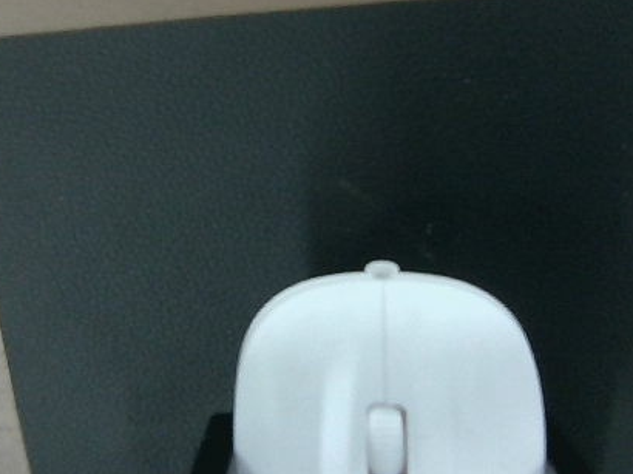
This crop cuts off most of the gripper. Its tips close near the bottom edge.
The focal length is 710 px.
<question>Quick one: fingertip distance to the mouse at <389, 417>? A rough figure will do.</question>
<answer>Approximately 4 centimetres</answer>
